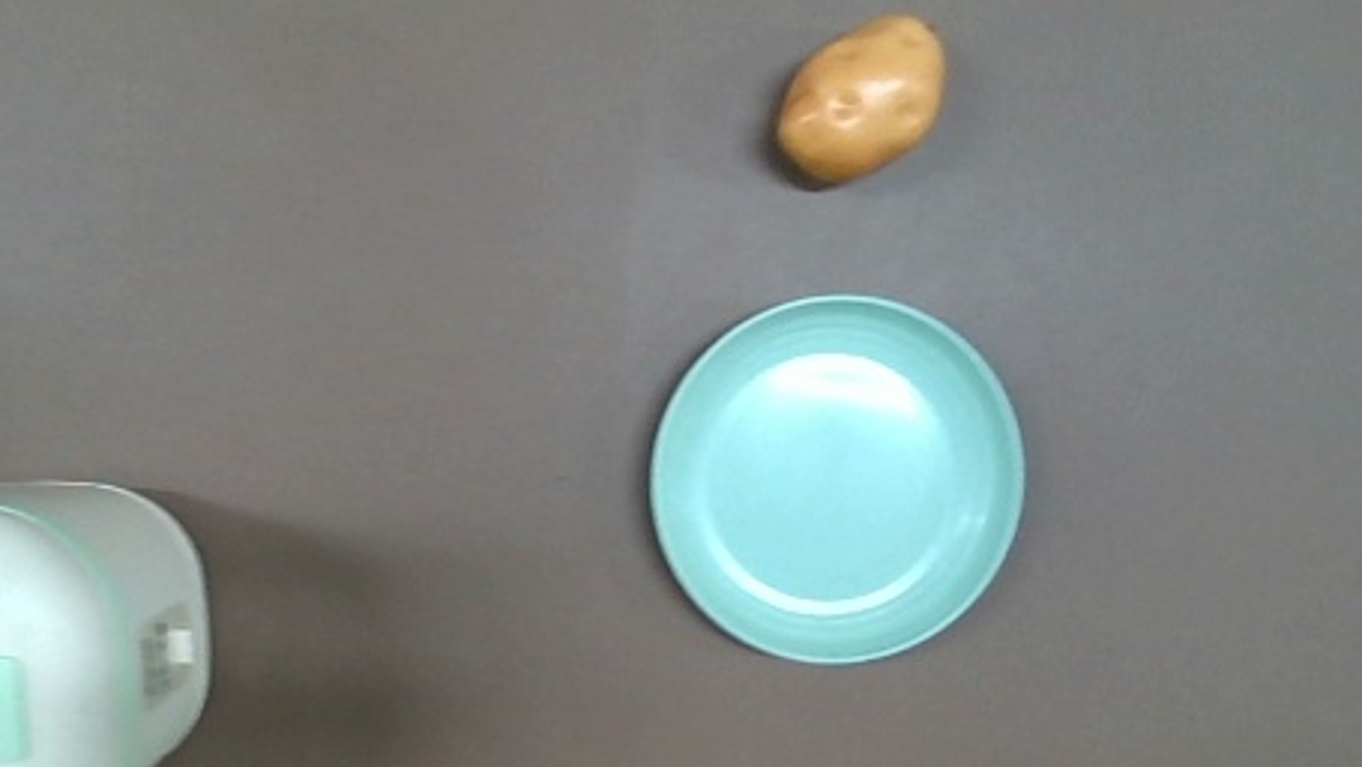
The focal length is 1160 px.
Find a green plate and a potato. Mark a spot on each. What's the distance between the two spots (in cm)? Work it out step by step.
Green plate: pixel (842, 450), depth ~ 63.0 cm
Potato: pixel (860, 103), depth ~ 56.7 cm
Offset across the image ~ 16.8 cm
Depth offset = 63.0 - 56.7 = 6.3 cm
Total distance = sqrt(offset across the image**2 + depth offset**2) = sqrt(16.8**2 + 6.3**2) = 17.9 cm
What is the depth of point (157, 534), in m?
0.586
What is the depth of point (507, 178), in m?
0.621
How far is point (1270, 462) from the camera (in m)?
0.642
